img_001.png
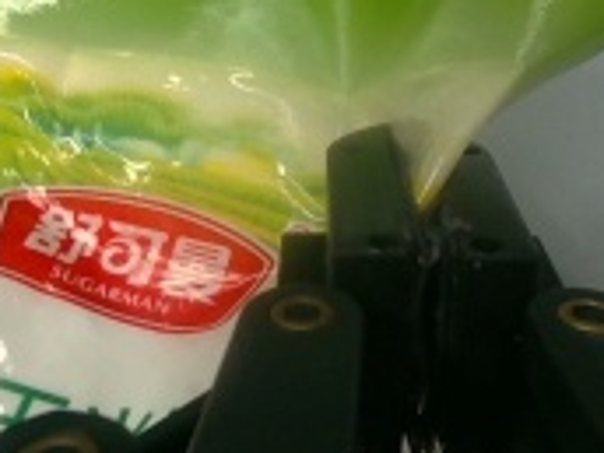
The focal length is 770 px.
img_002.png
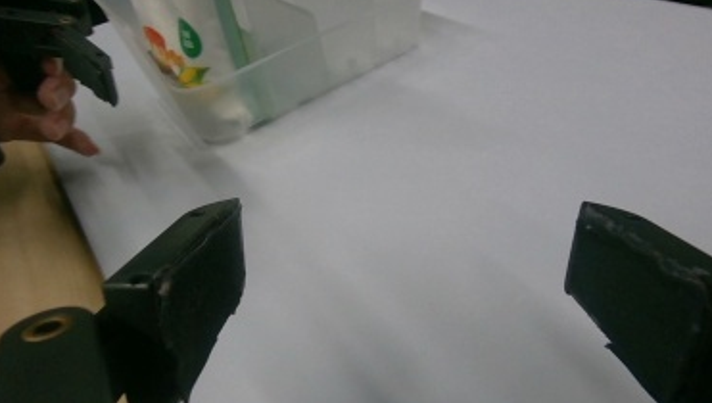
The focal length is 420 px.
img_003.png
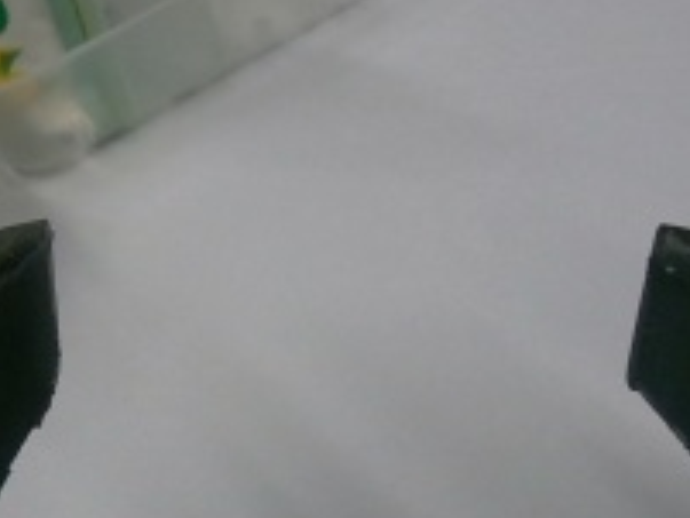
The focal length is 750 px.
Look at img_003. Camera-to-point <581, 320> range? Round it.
approximately 0.24 m
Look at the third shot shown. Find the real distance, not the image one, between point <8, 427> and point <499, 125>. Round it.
approximately 0.26 m
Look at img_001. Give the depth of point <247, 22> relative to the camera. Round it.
approximately 0.13 m
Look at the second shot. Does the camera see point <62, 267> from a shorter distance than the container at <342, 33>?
yes
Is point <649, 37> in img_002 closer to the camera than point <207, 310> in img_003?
no
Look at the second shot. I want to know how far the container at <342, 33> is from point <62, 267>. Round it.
approximately 0.25 m
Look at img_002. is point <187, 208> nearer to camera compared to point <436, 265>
no
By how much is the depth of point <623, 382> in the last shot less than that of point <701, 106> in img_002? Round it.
0.05 m
